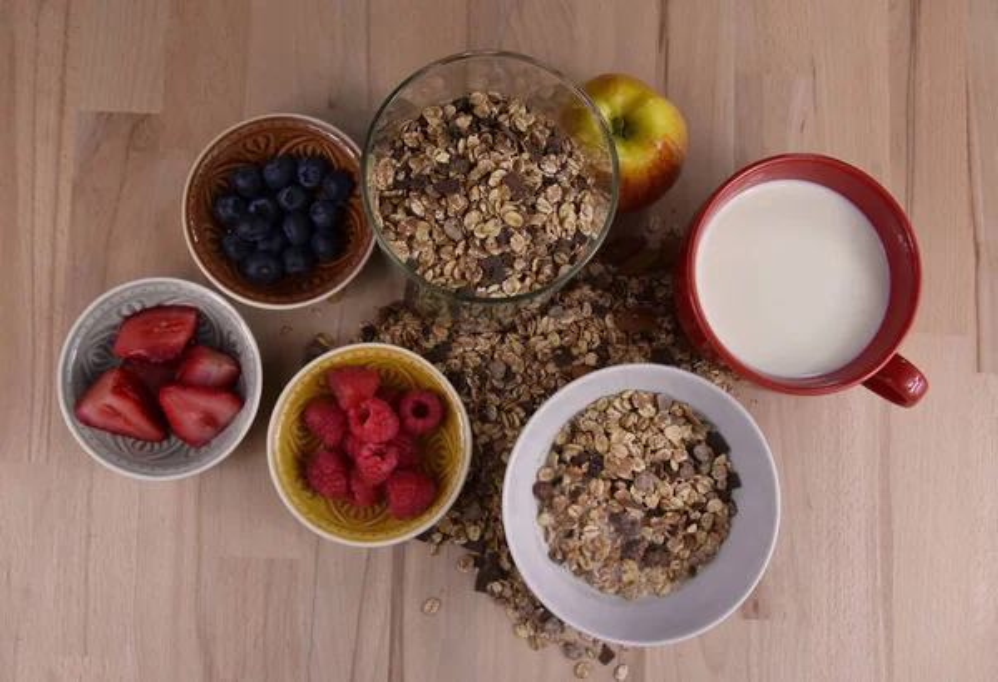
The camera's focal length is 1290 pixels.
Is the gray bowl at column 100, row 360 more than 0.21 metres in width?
No
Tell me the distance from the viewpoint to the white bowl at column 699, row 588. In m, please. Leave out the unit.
0.646
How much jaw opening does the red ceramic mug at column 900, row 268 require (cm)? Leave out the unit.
11.4
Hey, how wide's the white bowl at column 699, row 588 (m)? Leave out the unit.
0.137
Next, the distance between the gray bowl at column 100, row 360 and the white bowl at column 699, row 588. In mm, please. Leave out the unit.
330
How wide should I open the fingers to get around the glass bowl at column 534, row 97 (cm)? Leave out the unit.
12.4
